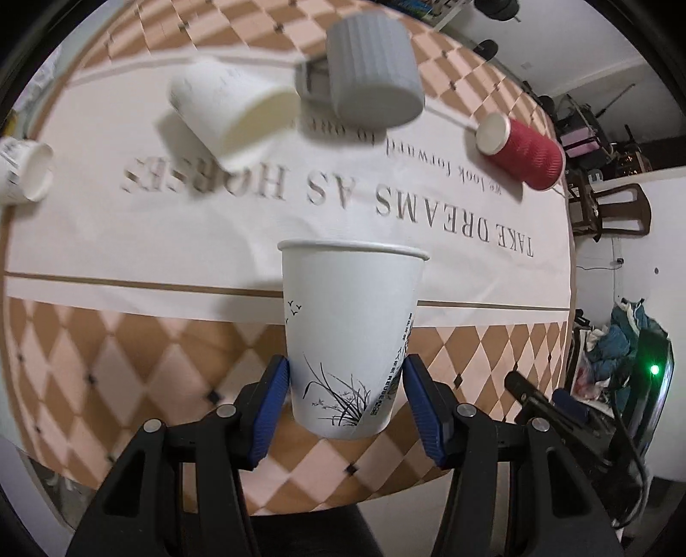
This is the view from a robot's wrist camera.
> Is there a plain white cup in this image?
Yes.
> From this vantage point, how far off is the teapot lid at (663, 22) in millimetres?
This photo doesn't show any teapot lid.
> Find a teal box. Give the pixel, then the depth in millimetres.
I can't tell, because I don't see any teal box.
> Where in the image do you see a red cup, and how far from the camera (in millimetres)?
(521, 148), 218 millimetres
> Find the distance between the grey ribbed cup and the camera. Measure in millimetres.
Estimated at 139 millimetres.
